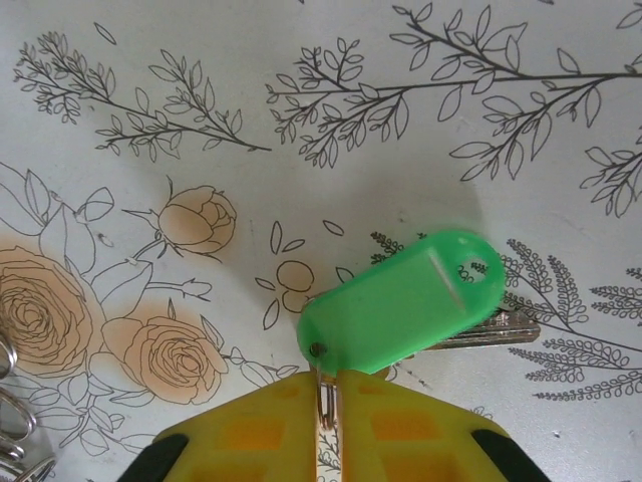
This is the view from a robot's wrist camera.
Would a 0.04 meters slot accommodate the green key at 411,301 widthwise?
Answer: yes
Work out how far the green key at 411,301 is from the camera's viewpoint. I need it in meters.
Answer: 0.086
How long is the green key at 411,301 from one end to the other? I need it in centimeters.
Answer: 5.0
